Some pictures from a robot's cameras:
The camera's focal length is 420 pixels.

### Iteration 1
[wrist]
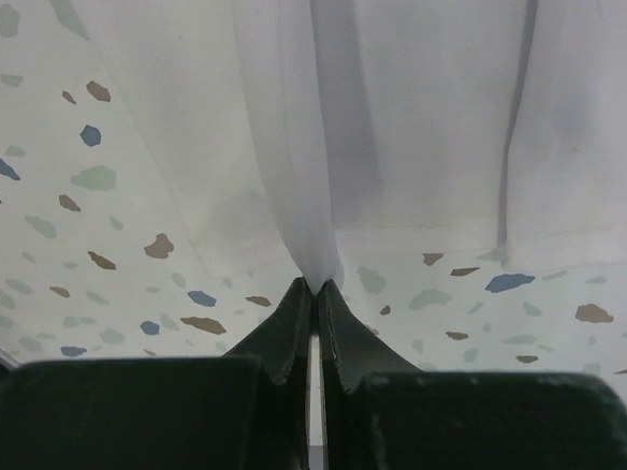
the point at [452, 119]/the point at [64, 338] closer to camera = the point at [452, 119]
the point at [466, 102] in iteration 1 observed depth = 14.0 cm
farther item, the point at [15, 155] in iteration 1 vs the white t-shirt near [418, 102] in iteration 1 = the point at [15, 155] in iteration 1

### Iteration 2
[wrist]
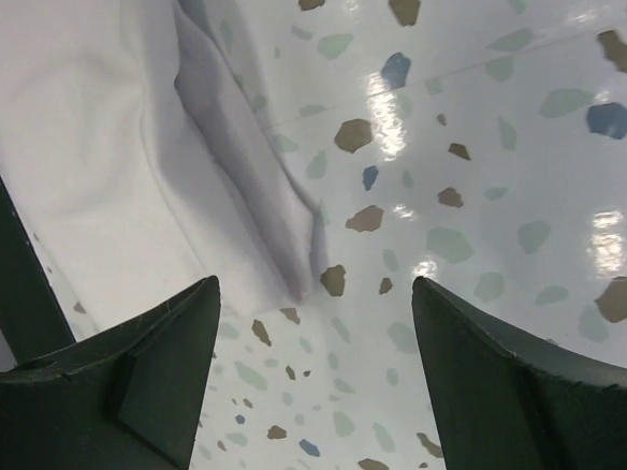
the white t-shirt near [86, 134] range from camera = 21.9 cm
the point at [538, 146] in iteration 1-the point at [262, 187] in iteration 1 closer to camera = the point at [538, 146] in iteration 1
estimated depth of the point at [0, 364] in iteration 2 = 46.0 cm
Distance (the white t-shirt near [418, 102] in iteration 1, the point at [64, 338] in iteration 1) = 26.2 cm
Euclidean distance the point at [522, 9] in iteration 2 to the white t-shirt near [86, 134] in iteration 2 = 20.7 cm
